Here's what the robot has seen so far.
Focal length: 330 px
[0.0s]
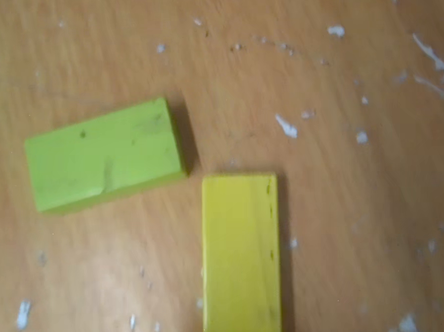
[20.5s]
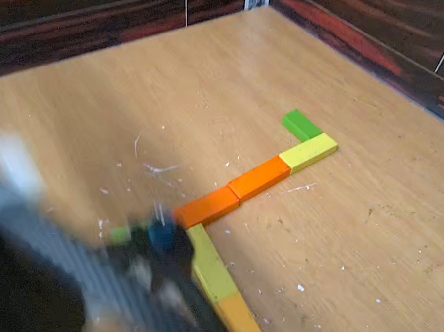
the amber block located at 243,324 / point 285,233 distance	13 cm
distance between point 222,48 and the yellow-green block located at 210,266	46 cm
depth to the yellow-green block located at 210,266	35 cm
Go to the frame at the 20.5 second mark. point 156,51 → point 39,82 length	22 cm
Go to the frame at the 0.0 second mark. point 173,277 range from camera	13 cm
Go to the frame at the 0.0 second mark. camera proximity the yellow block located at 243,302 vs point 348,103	the yellow block located at 243,302
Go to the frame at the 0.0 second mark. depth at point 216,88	15 cm
